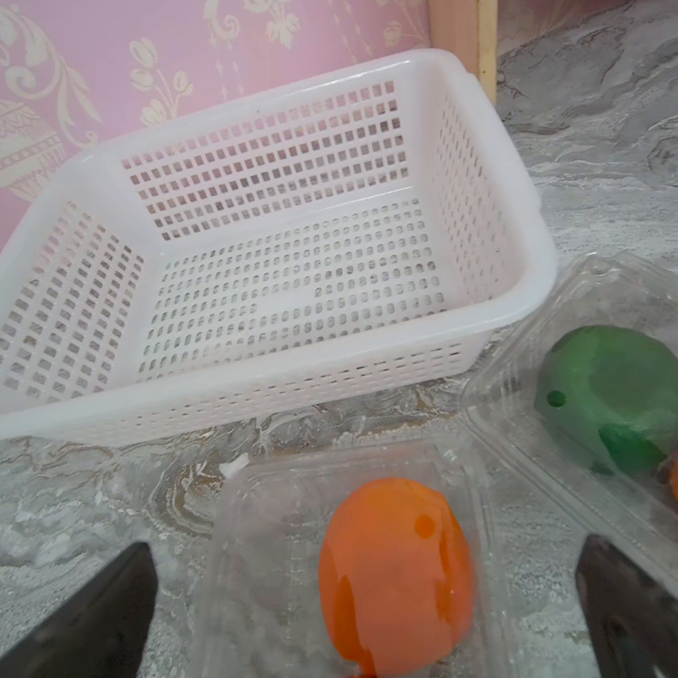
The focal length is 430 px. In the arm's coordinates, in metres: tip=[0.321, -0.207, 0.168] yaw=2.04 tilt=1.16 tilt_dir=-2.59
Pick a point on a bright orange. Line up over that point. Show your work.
Bright orange: at (395, 570)
Where the gripper would land: (415, 614)
Offset right in the image ~ -0.007 m
Offset up in the image ~ 0.013 m
Image right, in the arm's axes = (cos(yaw), sin(yaw)) = (cos(2.04), sin(2.04)) = (-0.452, 0.892)
Image up, in the arm's axes = (-sin(yaw), cos(yaw)) = (-0.892, -0.452)
Move = offset right * image right + offset up * image up = -0.007 * (-0.452, 0.892) + 0.013 * (-0.892, -0.452) = (-0.008, -0.012) m
Target = tip + move = (0.321, -0.207) + (-0.008, -0.012) = (0.313, -0.219) m
Distance to move = sqrt((-0.008)**2 + (-0.012)**2) = 0.014 m
Lined up before moving (within 0.02 m)? 0.014 < 0.02, so yes
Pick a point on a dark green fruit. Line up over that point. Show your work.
Dark green fruit: at (613, 399)
Where the gripper would land: (415, 614)
Offset right in the image ~ 0.101 m
Offset up in the image ~ 0.081 m
Image right, in the arm's axes = (cos(yaw), sin(yaw)) = (cos(2.04), sin(2.04)) = (-0.452, 0.892)
Image up, in the arm's axes = (-sin(yaw), cos(yaw)) = (-0.892, -0.452)
Move = offset right * image right + offset up * image up = 0.101 * (-0.452, 0.892) + 0.081 * (-0.892, -0.452) = (-0.118, 0.053) m
Target = tip + move = (0.321, -0.207) + (-0.118, 0.053) = (0.203, -0.154) m
Distance to move = sqrt((-0.118)**2 + 0.053**2) = 0.129 m
Lined up before moving (within 0.02 m)? 0.129 >= 0.02, so no
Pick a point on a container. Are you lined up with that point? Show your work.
Container: at (289, 250)
Where the gripper would land: (415, 614)
Offset right in the image ~ -0.103 m
Offset up in the image ~ 0.273 m
Image right, in the arm's axes = (cos(yaw), sin(yaw)) = (cos(2.04), sin(2.04)) = (-0.452, 0.892)
Image up, in the arm's axes = (-sin(yaw), cos(yaw)) = (-0.892, -0.452)
Move = offset right * image right + offset up * image up = -0.103 * (-0.452, 0.892) + 0.273 * (-0.892, -0.452) = (-0.197, -0.215) m
Target = tip + move = (0.321, -0.207) + (-0.197, -0.215) = (0.124, -0.422) m
Distance to move = sqrt((-0.197)**2 + (-0.215)**2) = 0.292 m
Lined up (within 0.02 m)? 0.292 >= 0.02, so no
